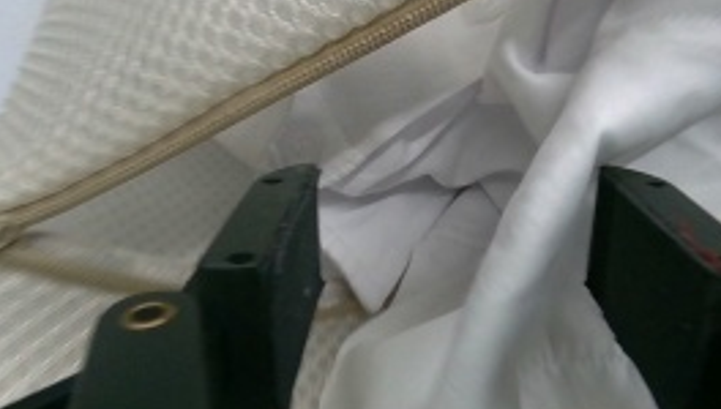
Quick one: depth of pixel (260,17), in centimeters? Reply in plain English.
Pixel (260,17) has a depth from the camera of 11.3 cm.
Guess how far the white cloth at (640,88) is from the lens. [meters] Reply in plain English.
The distance from the camera to the white cloth at (640,88) is 0.087 m.
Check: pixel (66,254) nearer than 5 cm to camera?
No
